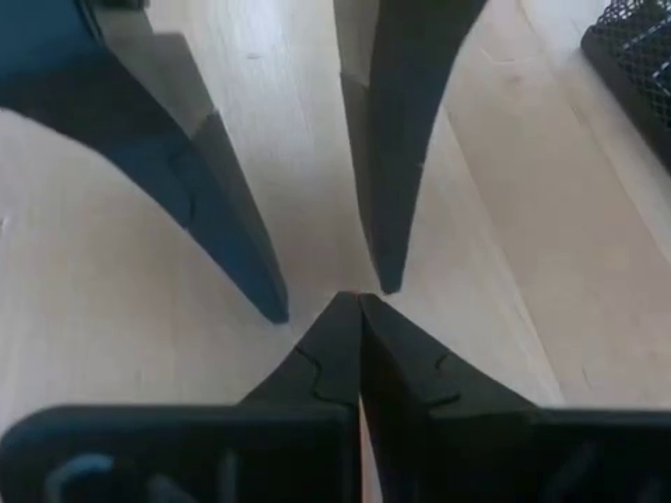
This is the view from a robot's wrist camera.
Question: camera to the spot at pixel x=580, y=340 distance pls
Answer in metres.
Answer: 0.126

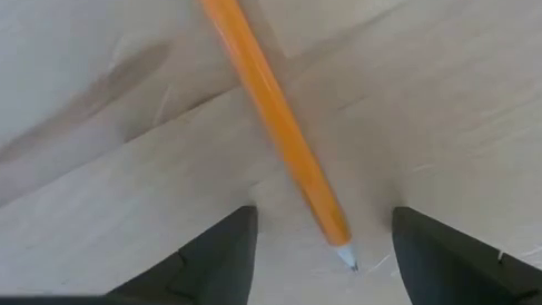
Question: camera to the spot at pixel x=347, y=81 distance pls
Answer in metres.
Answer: 0.089

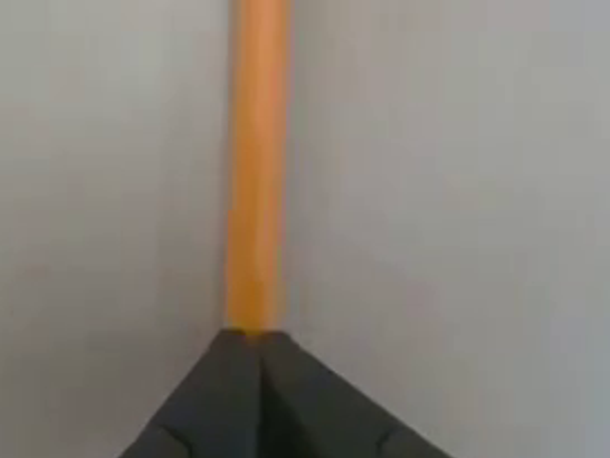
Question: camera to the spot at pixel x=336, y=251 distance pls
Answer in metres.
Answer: 0.119

